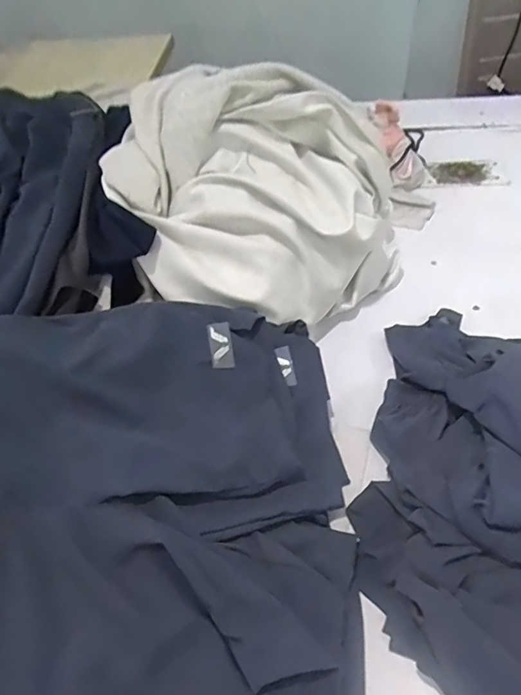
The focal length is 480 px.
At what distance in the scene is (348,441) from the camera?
2.004 feet

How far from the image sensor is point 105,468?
0.467 metres

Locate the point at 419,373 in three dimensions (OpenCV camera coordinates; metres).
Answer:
(0.204, 0.033, 0.622)

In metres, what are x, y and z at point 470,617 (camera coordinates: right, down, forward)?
(0.184, 0.237, 0.424)

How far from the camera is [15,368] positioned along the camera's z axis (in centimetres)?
53.3

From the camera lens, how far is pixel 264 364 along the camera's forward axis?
1.936 feet

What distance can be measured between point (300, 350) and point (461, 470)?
0.763 ft

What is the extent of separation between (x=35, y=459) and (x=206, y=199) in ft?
1.203

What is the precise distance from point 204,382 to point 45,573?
245 mm

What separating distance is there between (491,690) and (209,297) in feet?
1.613

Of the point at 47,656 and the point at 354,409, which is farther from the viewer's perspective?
the point at 354,409

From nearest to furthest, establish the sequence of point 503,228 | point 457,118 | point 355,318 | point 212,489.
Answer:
point 212,489, point 355,318, point 503,228, point 457,118

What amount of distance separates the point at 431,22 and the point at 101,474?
1.704m

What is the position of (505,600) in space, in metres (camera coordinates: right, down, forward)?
(0.209, 0.216, 0.412)

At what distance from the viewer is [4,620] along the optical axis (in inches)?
15.75

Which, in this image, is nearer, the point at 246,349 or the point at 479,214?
the point at 246,349

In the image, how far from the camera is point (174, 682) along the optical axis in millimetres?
396

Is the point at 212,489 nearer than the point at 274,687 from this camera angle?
No

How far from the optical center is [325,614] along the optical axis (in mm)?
462

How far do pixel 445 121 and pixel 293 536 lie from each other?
3.064 ft

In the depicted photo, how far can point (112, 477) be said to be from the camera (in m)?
0.456

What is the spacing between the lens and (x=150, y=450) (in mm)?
489

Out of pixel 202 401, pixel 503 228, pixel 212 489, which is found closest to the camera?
pixel 212 489
